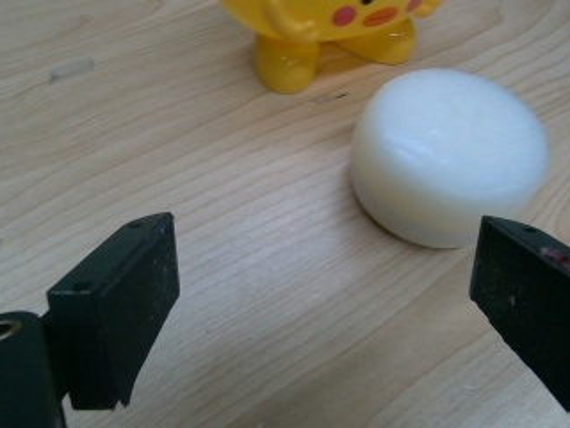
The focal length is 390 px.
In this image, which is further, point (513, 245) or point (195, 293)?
point (195, 293)

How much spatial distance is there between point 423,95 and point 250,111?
0.078 m

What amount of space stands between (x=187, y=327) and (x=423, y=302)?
81 millimetres

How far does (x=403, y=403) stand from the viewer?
4.62 inches

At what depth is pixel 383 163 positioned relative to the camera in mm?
129

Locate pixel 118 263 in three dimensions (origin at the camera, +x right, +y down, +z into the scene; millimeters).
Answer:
(-30, 9, 69)

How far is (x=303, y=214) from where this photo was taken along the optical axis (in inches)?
5.92

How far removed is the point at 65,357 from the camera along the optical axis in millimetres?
62

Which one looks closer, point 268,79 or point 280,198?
point 280,198

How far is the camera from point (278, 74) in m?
0.179

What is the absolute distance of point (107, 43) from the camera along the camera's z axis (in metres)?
0.197

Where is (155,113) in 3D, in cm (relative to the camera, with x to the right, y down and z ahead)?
(-5.8, -4.5, 17.3)

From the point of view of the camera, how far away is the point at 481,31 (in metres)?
0.224

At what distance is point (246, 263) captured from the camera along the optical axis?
5.45 inches

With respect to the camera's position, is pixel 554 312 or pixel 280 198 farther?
pixel 280 198

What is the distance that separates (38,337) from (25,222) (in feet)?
0.341

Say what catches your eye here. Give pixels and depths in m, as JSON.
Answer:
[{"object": "round white puck-shaped block", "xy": [447, 150], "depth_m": 0.124}, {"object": "yellow cartoon-faced bowl", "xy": [328, 36], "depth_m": 0.161}]

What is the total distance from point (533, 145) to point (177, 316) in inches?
5.17
